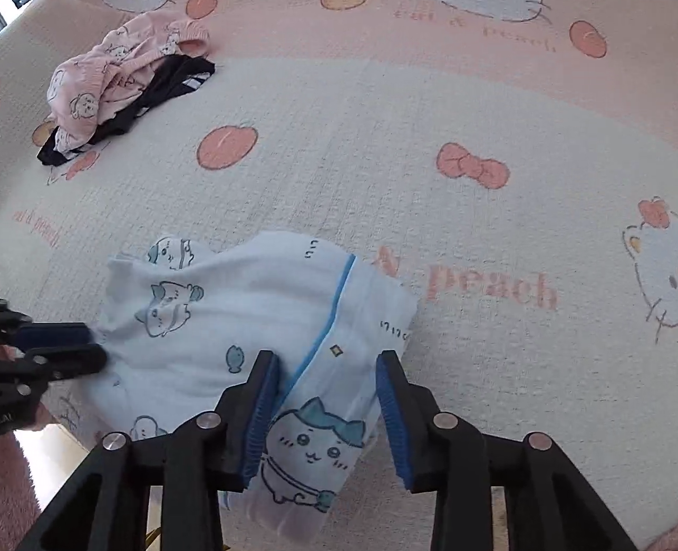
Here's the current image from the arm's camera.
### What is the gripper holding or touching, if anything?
The gripper at the bottom appears to be touching or about to grasp a light blue piece of fabric printed with cartoon characters.

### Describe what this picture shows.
Black gripper fingers are at a light blue cloth item with cartoon characters on it, lying on a pale patterned mat, with a small pile of pink and black fabric at the upper left.

### Find the distance between the surface at (368,88) and the camera.
Measured from the camera, the surface at (368,88) is 0.258 m away.

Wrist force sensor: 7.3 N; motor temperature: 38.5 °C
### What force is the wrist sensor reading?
The wrist force sensor reads 7.3 N.

### Going by depth from the camera, is the light blue garment at pixel (243,324) the nearer one relative to the surface at (357,131)?
Yes

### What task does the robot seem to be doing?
Folding or handling clothes

